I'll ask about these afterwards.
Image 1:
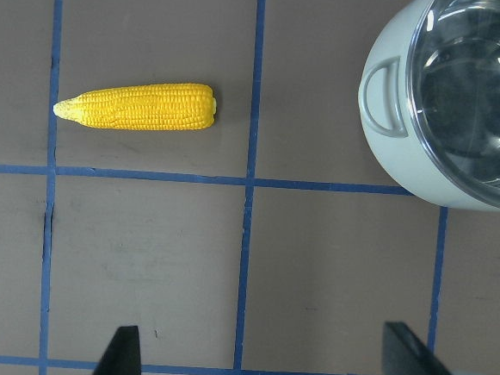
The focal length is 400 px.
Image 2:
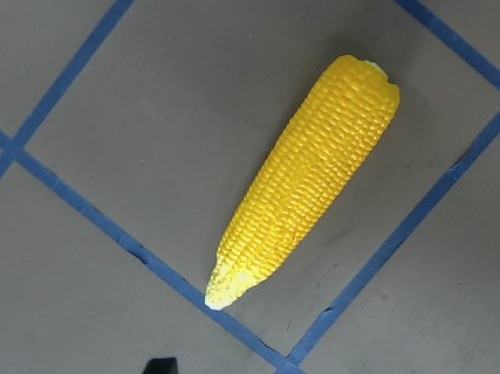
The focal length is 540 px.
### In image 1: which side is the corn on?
Left

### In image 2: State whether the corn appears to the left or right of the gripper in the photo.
Right

